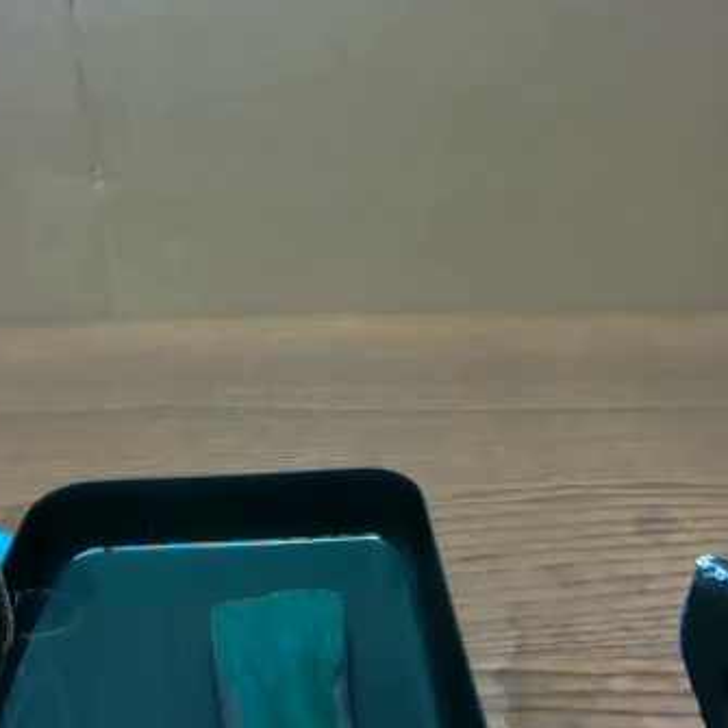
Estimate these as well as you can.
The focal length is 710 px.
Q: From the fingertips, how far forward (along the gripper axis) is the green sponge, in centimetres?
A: 13.1
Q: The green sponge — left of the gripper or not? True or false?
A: True.
